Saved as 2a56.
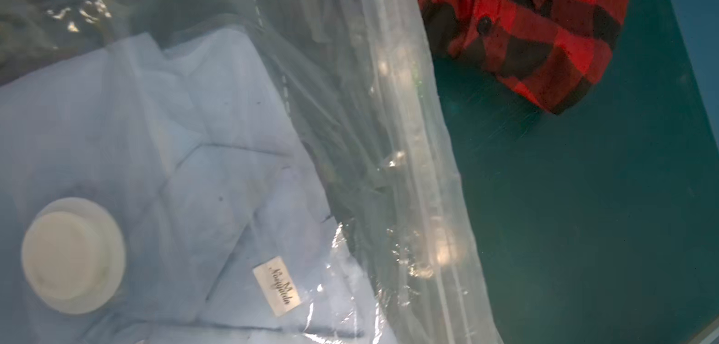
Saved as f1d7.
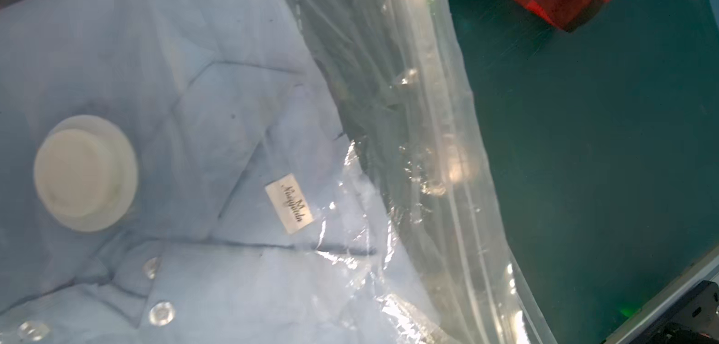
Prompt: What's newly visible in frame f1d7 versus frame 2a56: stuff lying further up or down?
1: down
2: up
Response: 1: down

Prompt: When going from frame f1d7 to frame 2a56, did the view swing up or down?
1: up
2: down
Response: 1: up

